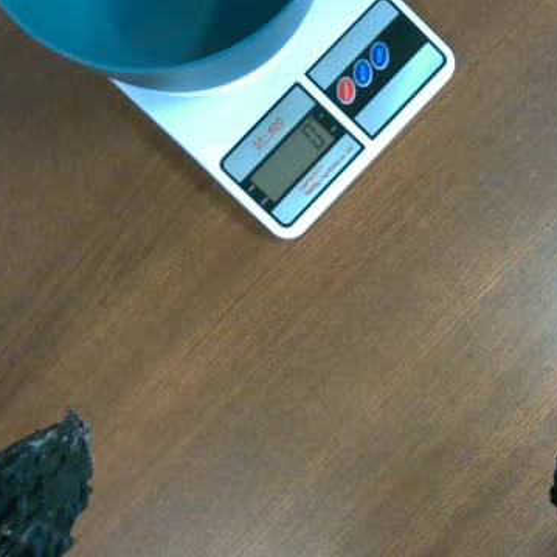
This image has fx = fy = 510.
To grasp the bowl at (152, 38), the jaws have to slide left.
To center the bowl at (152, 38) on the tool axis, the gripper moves 4.3 in to the left and 2.7 in up.
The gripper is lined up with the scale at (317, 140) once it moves 0.3 in to the left and 0.6 in up.
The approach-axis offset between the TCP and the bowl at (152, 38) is 10.6 in.
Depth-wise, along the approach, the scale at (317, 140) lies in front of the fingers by 9.1 in.
